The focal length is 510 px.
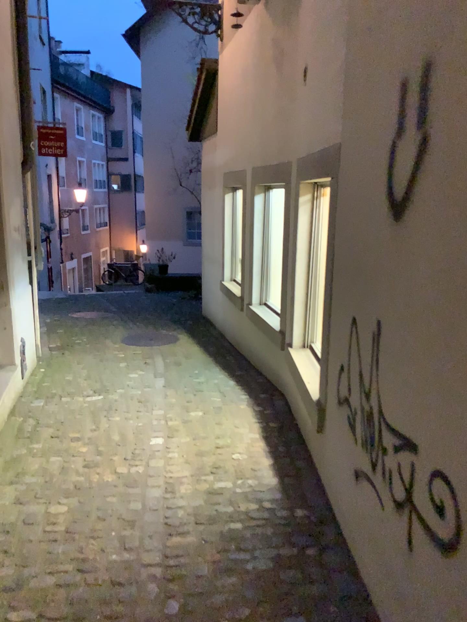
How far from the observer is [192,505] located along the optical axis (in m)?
2.42

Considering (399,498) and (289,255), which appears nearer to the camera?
(399,498)

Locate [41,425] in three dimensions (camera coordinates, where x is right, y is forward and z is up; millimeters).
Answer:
(-1275, 3422, -808)

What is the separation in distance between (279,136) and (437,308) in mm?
2884

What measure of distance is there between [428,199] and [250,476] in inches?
73.3

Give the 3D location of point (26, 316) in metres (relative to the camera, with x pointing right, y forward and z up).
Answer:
(-1.76, 4.40, -0.10)

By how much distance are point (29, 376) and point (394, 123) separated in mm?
3793

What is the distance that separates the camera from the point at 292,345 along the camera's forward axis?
3824 millimetres

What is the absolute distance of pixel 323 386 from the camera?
2.65 m

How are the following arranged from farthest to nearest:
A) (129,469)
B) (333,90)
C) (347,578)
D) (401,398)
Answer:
1. (129,469)
2. (333,90)
3. (347,578)
4. (401,398)

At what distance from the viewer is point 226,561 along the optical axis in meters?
2.01

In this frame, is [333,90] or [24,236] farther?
[24,236]

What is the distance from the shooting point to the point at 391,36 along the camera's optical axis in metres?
1.65

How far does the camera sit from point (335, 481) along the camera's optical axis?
2.32 metres

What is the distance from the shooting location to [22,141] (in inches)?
171

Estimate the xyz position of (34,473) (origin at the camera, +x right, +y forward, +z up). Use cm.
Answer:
(-106, 275, -91)

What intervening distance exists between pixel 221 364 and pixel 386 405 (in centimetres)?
335

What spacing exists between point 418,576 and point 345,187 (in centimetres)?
150

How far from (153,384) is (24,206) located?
1914mm

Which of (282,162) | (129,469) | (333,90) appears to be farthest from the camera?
(282,162)

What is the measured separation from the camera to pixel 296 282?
3820mm

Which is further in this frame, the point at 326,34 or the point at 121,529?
the point at 326,34

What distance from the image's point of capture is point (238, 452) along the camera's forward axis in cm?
303
